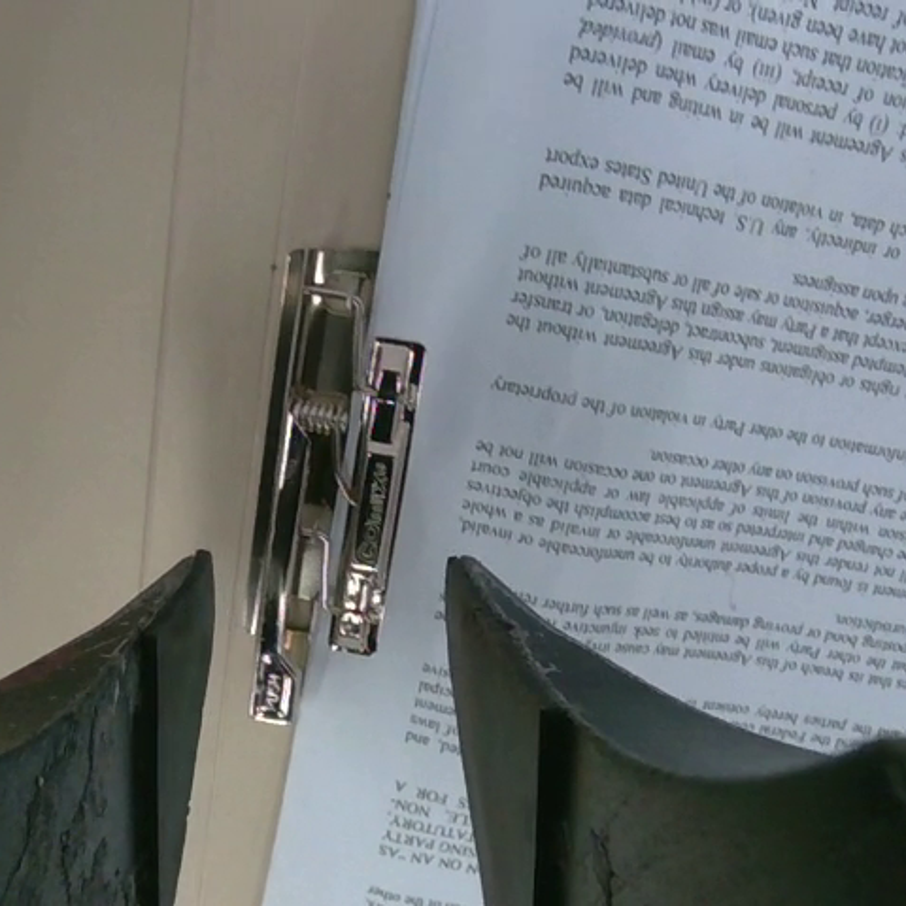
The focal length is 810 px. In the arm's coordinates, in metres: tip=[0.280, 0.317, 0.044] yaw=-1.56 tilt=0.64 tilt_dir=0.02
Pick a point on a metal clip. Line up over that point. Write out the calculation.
Metal clip: at (346, 376)
Spot straight below the gripper: (338, 528)
Gap right in the picture ~ 0.001 m
Gap up in the picture ~ 0.033 m
Picture right, in the arm's axes = (cos(yaw), sin(yaw)) = (cos(-1.56), sin(-1.56)) = (0.011, -1.000)
Picture up, in the arm's axes = (-sin(yaw), cos(yaw)) = (1.000, 0.011)
Move = gap right * picture right + gap up * picture up = 0.001 * (0.011, -1.000) + 0.033 * (1.000, 0.011) = (0.033, -0.001) m
New position = tip + move = (0.280, 0.317) + (0.033, -0.001) = (0.313, 0.316) m
Distance to move = sqrt(0.033**2 + (-0.001)**2) = 0.033 m
Lined up before moving (within 0.02 m)? 0.033 >= 0.02, so no
